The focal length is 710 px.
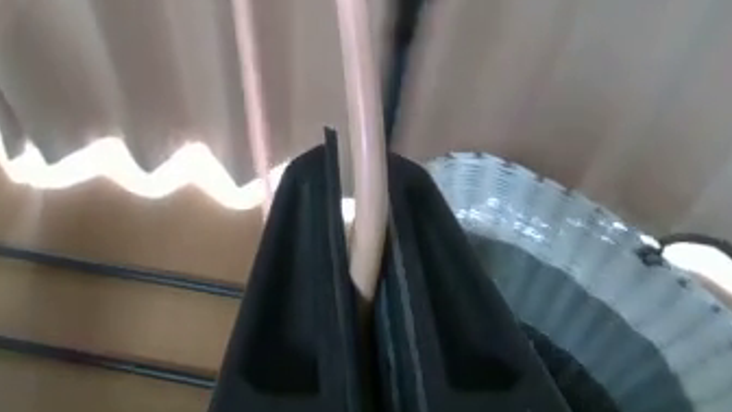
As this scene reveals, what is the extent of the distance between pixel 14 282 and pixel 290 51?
591 mm

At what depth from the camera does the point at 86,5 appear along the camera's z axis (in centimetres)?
96.2

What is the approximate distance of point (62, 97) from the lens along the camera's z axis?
1.142 meters

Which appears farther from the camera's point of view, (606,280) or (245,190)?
(245,190)

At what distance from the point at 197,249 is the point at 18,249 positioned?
300 millimetres

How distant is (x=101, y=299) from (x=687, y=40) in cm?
93.3

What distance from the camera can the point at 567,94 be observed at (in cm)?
105.1

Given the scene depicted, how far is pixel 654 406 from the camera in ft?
2.883

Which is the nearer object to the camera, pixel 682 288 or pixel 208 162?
pixel 682 288

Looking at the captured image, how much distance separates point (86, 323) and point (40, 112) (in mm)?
379

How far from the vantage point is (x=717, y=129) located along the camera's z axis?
103.7 centimetres

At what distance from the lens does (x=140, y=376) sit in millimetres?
1073

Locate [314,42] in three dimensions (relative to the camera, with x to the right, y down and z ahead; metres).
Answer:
(-0.080, -0.246, 1.059)

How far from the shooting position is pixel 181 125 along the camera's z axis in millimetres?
1219

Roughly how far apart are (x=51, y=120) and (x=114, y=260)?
0.918 ft

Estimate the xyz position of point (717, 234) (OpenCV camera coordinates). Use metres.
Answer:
(0.576, 0.046, 1.224)

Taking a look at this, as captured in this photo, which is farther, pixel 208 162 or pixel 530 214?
pixel 208 162

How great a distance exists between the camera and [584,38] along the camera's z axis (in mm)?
956

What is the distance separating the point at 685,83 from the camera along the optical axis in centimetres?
99.4

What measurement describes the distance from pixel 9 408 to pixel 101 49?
0.566m

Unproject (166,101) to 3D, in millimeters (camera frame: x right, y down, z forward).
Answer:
(-338, -176, 1164)
